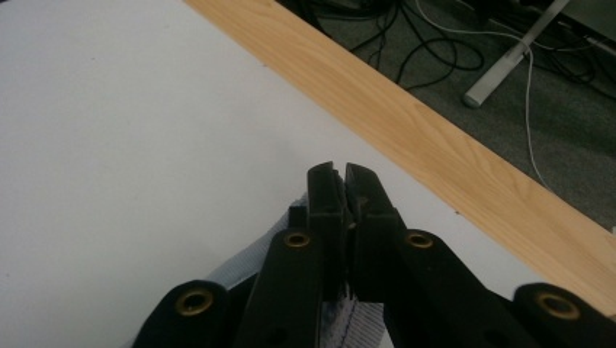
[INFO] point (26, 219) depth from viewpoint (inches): 7.4
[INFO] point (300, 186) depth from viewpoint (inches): 8.9
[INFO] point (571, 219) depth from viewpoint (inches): 10.6
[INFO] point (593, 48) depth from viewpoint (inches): 61.4
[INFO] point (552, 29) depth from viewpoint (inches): 62.1
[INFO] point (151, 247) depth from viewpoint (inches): 7.5
